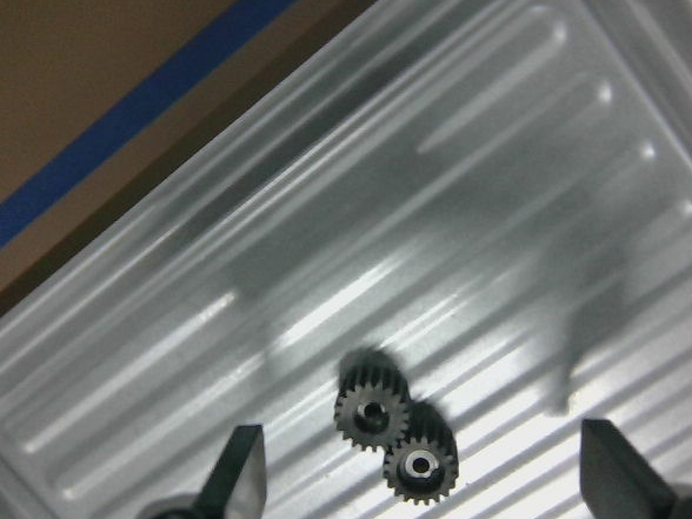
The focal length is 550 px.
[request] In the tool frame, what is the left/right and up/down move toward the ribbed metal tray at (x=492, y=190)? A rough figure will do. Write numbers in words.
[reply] right by two centimetres; up by seven centimetres
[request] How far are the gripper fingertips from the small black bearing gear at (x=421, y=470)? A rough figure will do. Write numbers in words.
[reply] one centimetre
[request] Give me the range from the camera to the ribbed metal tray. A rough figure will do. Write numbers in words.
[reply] fifteen centimetres
